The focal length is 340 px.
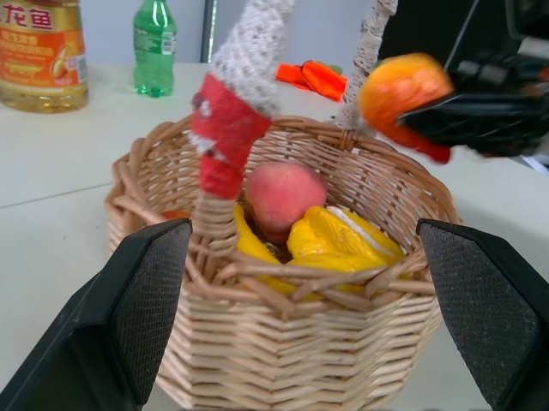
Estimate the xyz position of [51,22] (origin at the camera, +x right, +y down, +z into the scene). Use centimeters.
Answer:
(-25.1, -20.8, 37.6)

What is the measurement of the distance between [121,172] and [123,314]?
118mm

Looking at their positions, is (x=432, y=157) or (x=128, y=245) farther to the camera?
(x=432, y=157)

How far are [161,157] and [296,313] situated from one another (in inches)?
5.86

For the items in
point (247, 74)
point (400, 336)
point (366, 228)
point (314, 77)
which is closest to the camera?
point (247, 74)

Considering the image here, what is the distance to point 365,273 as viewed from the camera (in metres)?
0.125

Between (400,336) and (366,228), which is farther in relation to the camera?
(366,228)

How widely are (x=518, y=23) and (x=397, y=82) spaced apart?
9.1 centimetres

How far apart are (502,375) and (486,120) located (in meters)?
0.140

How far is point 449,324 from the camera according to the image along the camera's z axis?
88 mm

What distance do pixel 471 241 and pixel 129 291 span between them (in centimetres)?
7.3

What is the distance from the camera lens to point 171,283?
0.281 ft

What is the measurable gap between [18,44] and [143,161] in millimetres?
308

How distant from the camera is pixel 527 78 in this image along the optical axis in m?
0.191

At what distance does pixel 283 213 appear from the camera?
9.78 inches

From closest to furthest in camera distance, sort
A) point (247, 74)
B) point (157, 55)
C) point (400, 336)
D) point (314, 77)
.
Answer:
point (247, 74)
point (400, 336)
point (157, 55)
point (314, 77)

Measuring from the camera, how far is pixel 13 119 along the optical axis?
38.9 cm

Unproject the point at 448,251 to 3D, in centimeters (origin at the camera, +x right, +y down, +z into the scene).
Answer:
(4.4, 1.1, 8.5)

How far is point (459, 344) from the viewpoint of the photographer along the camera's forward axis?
8.3cm

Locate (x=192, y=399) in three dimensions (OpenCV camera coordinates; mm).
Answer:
(-37, 87, 152)

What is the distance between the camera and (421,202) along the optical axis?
23.6 centimetres

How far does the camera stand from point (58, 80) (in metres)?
0.406

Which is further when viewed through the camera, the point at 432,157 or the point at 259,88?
the point at 432,157
